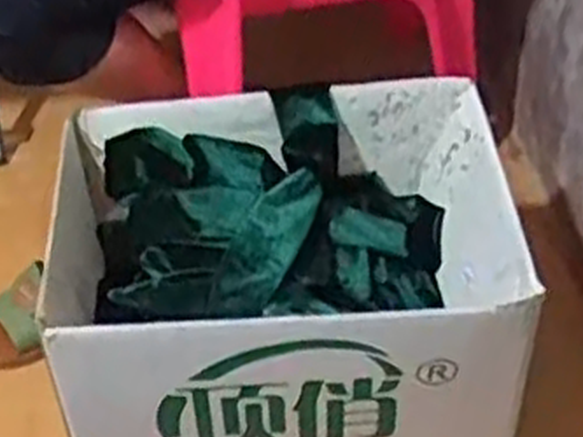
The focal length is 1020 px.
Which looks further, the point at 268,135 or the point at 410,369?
the point at 268,135

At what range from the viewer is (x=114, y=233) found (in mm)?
935

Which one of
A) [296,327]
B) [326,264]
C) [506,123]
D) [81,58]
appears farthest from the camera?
[506,123]

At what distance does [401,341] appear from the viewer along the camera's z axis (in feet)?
2.514

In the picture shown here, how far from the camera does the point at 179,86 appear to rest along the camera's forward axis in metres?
1.047

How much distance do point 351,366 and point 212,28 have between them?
1.258ft

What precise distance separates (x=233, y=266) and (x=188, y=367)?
95 mm

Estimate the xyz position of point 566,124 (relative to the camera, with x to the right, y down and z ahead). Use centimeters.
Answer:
(28.1, -9.6, 107.5)

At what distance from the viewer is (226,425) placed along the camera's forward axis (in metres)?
0.823

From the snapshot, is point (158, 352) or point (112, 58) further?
point (112, 58)

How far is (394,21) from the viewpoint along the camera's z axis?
3.413 ft

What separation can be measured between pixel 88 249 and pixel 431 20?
42.1 centimetres

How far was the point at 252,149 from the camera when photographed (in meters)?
0.913

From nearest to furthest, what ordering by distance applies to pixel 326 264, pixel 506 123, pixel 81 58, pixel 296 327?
1. pixel 296 327
2. pixel 326 264
3. pixel 81 58
4. pixel 506 123

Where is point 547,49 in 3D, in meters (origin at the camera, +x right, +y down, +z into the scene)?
(0.274, -0.182, 1.132)

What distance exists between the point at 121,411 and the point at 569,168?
563 mm

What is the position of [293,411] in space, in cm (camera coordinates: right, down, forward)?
(0.1, 15.5, 81.3)

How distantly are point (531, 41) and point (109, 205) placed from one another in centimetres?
53.3

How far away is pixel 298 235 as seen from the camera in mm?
858

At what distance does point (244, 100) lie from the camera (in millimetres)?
925

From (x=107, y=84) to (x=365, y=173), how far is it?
274 mm

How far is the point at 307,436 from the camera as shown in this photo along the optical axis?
0.839 m

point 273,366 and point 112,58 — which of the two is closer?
point 273,366
